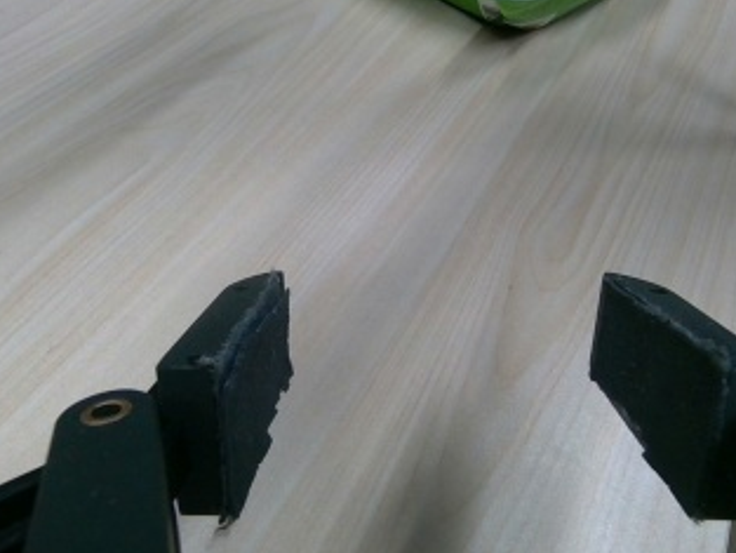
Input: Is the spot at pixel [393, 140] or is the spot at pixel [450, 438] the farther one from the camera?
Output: The farther one is the spot at pixel [393, 140].
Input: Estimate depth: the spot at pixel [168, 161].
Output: Its depth is about 21.0 cm.
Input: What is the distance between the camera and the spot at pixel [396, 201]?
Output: It's about 19.7 cm away.
